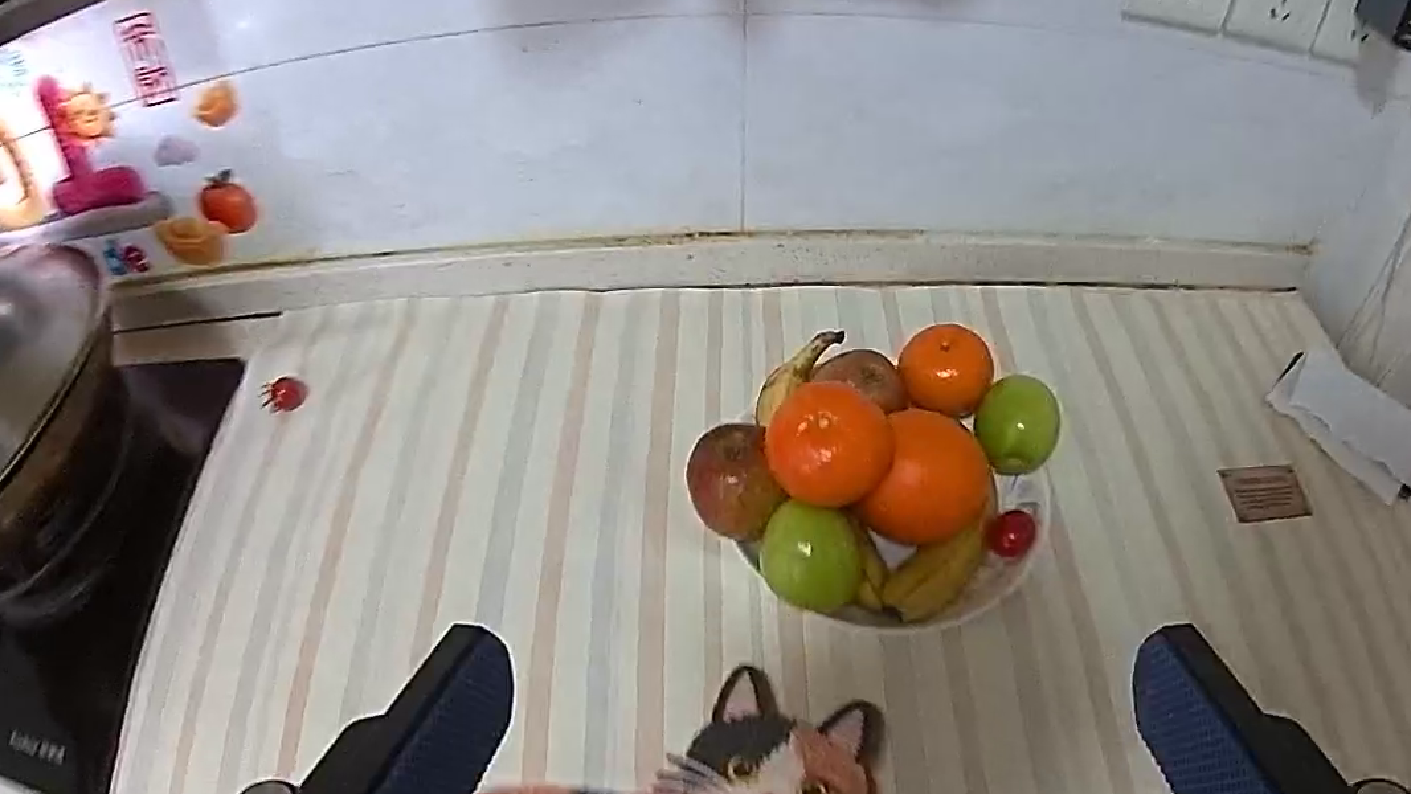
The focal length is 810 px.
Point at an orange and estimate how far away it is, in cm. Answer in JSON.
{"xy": [941, 490], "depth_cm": 43.8}
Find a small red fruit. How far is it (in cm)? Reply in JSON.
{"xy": [1014, 531], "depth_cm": 47.2}
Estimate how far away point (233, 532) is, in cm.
46.7
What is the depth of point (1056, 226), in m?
0.662
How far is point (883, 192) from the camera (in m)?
0.623
